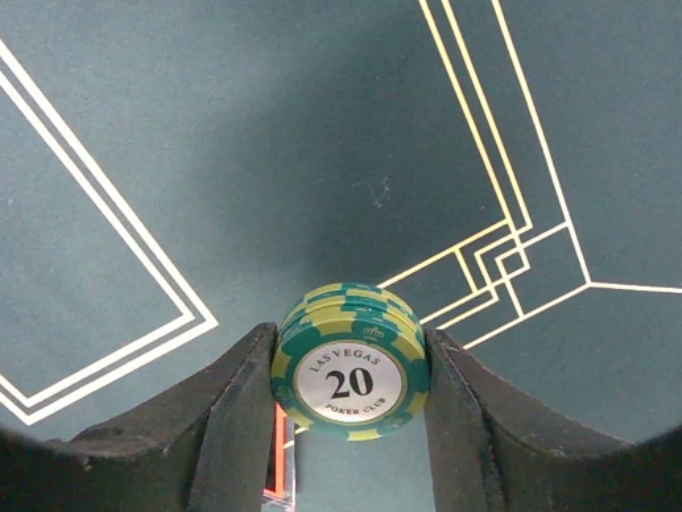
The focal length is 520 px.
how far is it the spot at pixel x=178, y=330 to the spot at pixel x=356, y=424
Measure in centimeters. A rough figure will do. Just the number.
7

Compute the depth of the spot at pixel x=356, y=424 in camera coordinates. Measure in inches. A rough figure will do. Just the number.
5

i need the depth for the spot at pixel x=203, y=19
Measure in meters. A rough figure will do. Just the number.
0.14

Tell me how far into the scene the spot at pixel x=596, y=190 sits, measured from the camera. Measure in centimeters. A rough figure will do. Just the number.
17

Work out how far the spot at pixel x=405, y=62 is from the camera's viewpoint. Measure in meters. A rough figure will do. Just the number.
0.15

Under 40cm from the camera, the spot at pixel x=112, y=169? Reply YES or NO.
YES

